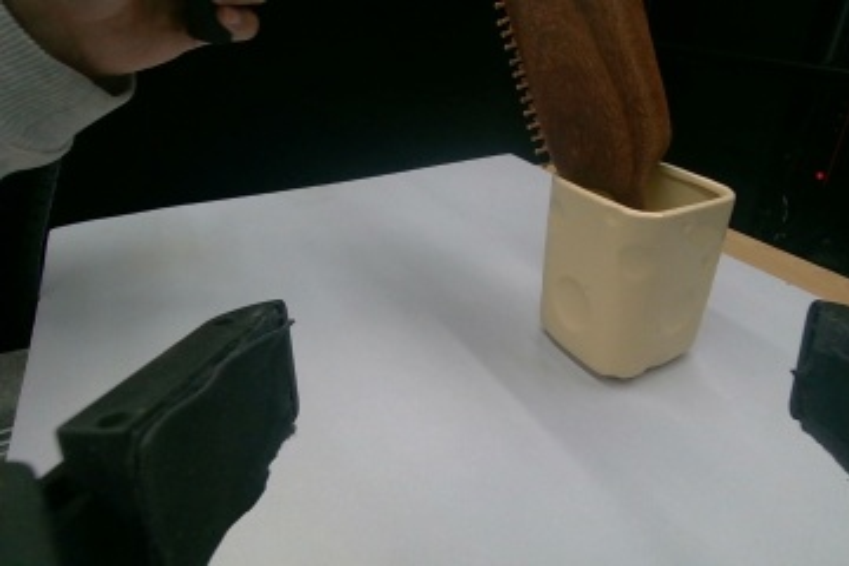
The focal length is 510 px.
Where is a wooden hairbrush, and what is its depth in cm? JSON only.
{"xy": [586, 64], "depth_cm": 25.7}
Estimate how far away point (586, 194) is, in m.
0.268
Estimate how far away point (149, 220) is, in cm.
46.7
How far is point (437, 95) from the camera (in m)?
0.849
